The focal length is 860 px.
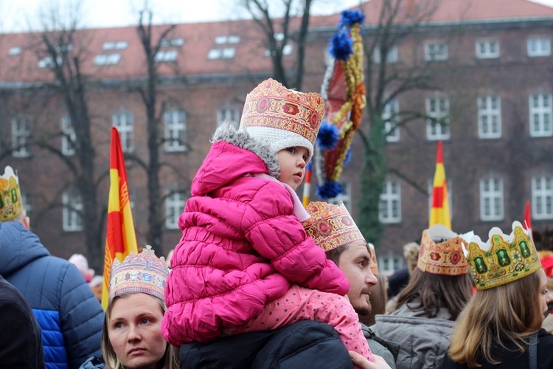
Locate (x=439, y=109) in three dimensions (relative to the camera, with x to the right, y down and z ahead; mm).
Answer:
(6405, -2935, 33688)

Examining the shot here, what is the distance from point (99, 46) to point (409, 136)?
1624 cm

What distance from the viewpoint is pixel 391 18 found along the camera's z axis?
109 ft

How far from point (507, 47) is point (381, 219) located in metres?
9.74

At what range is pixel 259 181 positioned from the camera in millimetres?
3203

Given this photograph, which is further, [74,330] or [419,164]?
[419,164]

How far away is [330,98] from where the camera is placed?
7570 millimetres

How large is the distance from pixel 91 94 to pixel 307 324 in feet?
121

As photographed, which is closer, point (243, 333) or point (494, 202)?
point (243, 333)

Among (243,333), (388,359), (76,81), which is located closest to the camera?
(243,333)

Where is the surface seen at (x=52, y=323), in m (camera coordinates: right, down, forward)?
(-1.19, 0.74, 4.55)

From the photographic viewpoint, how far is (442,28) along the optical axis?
36.3 metres

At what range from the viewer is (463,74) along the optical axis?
35.2 m

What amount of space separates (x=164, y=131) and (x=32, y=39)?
647 cm

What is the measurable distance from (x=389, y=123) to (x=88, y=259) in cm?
1430

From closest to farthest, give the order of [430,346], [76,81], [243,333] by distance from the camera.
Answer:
[243,333], [430,346], [76,81]

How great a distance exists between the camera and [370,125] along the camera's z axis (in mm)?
34062

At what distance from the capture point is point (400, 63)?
35.0 meters

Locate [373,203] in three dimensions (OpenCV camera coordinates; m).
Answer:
(3.80, 0.74, 33.69)

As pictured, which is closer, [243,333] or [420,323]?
[243,333]

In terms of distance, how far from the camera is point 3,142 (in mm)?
32219

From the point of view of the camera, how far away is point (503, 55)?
38938 millimetres

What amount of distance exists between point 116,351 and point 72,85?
31.1 meters
